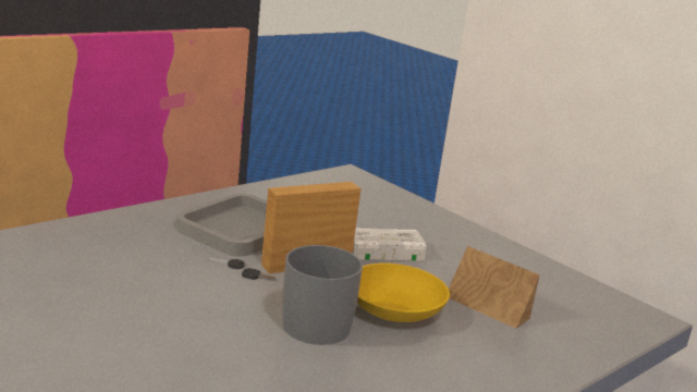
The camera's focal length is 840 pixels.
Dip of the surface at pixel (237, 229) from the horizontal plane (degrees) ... 0°
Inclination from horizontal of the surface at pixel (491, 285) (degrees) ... 59°
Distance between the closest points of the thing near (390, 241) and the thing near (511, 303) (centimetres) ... 6.9 cm
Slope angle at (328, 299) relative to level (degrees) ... 89°
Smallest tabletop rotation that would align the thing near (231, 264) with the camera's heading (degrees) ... 81°
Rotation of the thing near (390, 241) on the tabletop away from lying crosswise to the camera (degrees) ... 11°
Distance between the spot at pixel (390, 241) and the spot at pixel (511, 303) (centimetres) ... 17.1 cm
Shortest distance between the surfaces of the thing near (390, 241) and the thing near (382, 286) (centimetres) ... 6.2 cm
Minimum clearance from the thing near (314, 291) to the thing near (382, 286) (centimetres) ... 0.7 cm
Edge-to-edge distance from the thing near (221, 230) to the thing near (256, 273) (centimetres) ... 3.5 cm
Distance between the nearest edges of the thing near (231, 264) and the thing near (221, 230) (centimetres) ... 1.3 cm
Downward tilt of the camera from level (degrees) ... 21°
